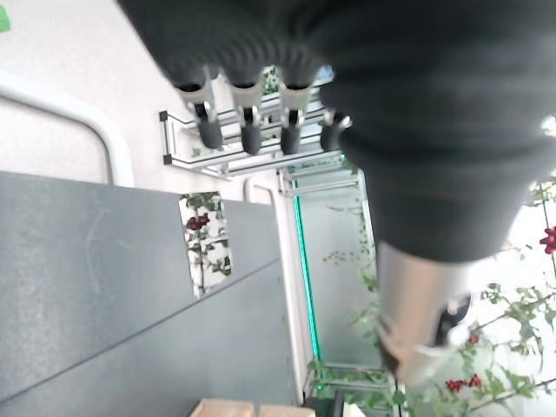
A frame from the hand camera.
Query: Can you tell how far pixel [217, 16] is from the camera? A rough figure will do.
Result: 7cm
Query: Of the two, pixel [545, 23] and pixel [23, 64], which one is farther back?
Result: pixel [23, 64]
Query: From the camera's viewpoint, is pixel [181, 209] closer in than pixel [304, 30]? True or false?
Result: false
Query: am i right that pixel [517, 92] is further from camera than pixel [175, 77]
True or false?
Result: false
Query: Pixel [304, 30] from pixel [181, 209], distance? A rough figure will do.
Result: 31cm
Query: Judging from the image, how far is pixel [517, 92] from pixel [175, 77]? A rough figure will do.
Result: 10cm
